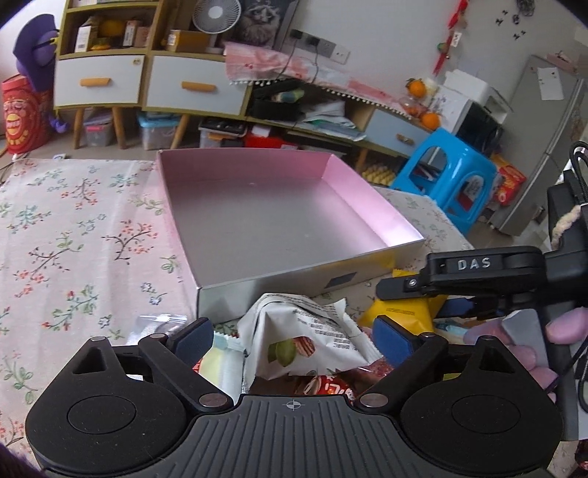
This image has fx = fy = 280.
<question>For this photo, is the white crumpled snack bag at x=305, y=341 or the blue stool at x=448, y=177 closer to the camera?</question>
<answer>The white crumpled snack bag.</answer>
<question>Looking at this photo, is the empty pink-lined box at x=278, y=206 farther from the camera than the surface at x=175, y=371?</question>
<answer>Yes.</answer>
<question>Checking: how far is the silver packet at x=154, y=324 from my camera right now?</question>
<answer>About 17.1 cm.</answer>
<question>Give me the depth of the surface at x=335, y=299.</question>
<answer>About 23.7 cm.</answer>
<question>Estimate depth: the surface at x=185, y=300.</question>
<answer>About 19.5 cm.</answer>
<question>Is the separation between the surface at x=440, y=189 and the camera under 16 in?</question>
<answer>No.</answer>
